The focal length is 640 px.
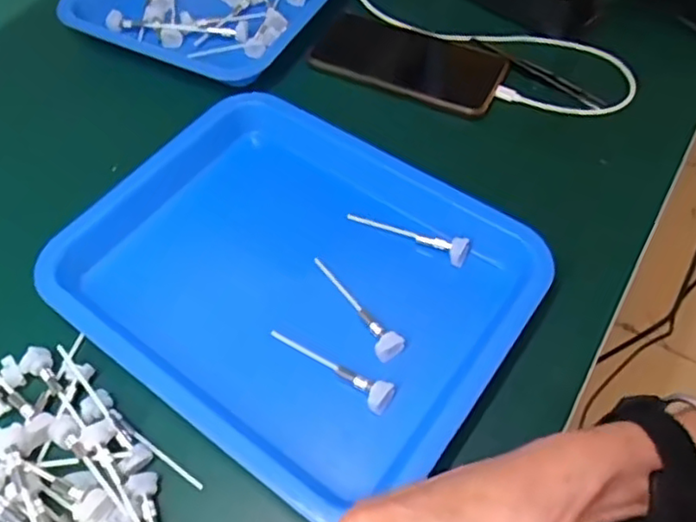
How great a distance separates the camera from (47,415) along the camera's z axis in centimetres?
38.0

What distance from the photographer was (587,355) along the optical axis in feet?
1.436

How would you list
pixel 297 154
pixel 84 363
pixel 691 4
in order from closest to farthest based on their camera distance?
1. pixel 84 363
2. pixel 297 154
3. pixel 691 4

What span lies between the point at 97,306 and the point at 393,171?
224mm

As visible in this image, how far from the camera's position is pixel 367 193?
0.477m

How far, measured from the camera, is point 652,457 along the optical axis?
0.898 feet

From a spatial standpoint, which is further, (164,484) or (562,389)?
(562,389)

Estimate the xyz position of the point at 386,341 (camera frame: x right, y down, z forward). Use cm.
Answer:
(2.4, 4.9, 39.9)

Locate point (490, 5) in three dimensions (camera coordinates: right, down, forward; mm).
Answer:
(137, -246, 605)

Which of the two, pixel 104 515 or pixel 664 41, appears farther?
pixel 664 41

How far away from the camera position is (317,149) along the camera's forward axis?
1.606ft

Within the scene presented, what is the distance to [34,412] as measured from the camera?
382mm

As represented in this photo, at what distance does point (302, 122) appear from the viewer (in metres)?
0.486

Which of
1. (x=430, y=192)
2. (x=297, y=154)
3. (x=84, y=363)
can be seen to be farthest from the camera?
(x=297, y=154)

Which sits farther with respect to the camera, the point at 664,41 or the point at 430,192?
the point at 664,41

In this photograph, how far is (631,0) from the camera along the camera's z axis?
1.843 feet

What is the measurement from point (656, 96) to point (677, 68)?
0.056 meters

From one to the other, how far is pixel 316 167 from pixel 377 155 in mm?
58

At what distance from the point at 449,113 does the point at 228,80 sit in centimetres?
18.5

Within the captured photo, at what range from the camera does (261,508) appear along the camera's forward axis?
36.4 centimetres

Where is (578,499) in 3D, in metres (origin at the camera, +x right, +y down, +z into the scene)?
(0.087, 0.089, 0.249)

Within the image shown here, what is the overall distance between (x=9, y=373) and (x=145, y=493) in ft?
0.393

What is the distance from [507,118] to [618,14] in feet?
0.521
